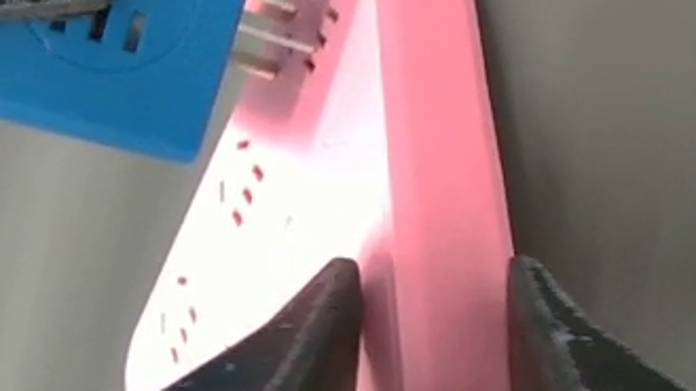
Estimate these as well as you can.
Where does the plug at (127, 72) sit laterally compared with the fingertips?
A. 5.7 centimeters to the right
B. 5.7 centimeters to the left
B.
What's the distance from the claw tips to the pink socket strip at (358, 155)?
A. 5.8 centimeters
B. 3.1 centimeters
B.
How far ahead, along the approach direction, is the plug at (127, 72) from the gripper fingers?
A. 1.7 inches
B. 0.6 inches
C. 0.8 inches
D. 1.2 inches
D.
